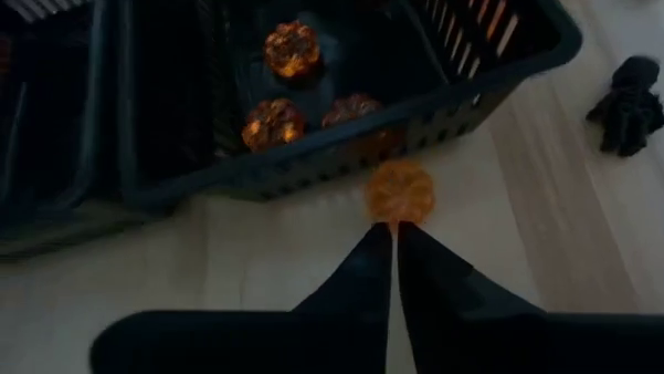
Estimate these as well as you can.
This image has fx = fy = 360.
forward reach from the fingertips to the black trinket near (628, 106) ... 2.5 cm
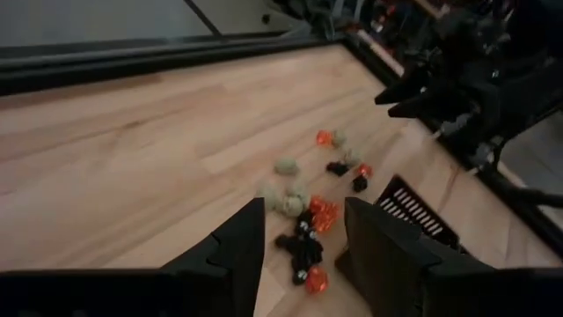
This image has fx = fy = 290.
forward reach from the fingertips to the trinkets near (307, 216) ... 18.8 cm
